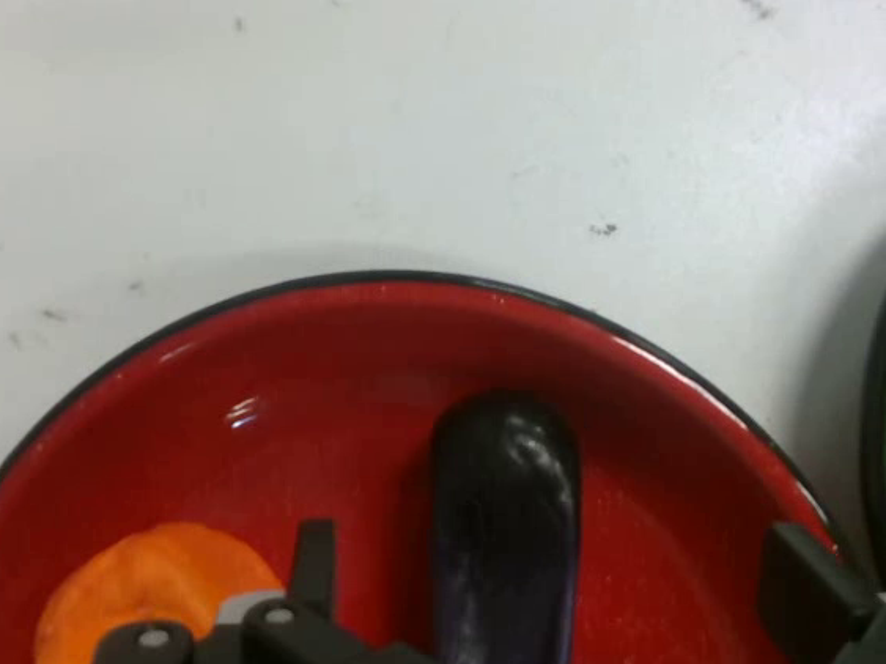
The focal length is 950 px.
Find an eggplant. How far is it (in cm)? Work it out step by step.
Position in the image: (505, 472)
Opposite edges: (431, 545), (578, 545)
Size in the image = 578 - 431 = 147 px
Physical size ≈ 3.4 cm
Depth = focal length * physical size / size in the image = 950 * 3.4 / 147 = 22.0 cm
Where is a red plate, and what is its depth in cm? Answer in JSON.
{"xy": [285, 405], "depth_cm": 26.9}
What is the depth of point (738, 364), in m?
0.268
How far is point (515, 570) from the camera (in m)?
0.222
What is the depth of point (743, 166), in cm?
27.6
